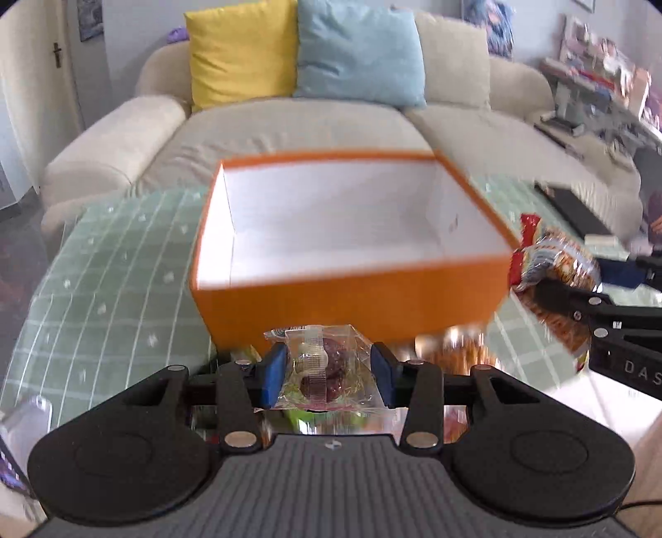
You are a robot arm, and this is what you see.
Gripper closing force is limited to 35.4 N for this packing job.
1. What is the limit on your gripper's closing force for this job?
35.4 N
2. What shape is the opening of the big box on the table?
Rectangular
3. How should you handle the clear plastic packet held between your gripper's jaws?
Hold it with a gentle, steady grip so the thin wrapper doesn't tear and its contents aren't crushed.
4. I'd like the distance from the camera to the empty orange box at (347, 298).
236 millimetres, roughly.
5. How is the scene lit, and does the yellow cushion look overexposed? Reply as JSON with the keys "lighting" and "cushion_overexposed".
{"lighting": "bright and even", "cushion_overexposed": false}
